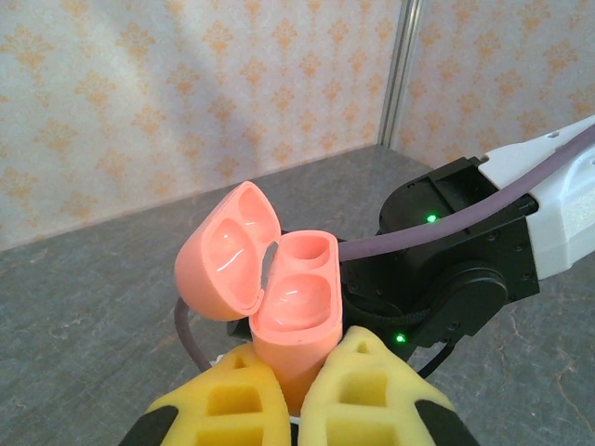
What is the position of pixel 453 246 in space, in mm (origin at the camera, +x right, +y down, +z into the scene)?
(76, 11, 173)

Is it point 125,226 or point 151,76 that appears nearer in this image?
point 151,76

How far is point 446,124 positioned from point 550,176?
783 millimetres

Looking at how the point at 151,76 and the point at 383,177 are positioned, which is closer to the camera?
the point at 151,76

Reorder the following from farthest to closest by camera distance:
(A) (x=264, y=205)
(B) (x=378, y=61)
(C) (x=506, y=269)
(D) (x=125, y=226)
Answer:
1. (B) (x=378, y=61)
2. (D) (x=125, y=226)
3. (C) (x=506, y=269)
4. (A) (x=264, y=205)

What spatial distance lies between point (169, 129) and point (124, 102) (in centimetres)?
9.0

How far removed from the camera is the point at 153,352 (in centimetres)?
43.6

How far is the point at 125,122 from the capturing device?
0.610 m

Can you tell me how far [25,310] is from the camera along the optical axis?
0.479m

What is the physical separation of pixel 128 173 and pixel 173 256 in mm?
191

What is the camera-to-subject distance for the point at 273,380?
7.0 centimetres

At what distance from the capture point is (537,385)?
424 mm

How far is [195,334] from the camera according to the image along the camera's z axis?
1.514 feet

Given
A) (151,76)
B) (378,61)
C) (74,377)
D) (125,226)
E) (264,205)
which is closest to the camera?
(264,205)

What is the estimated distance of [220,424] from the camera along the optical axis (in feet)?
0.193

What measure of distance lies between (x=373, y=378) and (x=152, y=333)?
44.9 centimetres

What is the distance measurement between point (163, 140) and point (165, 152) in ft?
0.077

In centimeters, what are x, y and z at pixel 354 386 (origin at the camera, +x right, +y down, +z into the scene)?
(1.2, 3.1, 7.0)

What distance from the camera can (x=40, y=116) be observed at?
53.6cm

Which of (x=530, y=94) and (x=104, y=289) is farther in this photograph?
(x=530, y=94)

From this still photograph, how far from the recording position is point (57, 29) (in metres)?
0.501

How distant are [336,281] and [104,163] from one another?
2.088ft

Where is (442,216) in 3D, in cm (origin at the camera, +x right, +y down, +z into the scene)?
(8.0, -0.4, 19.4)
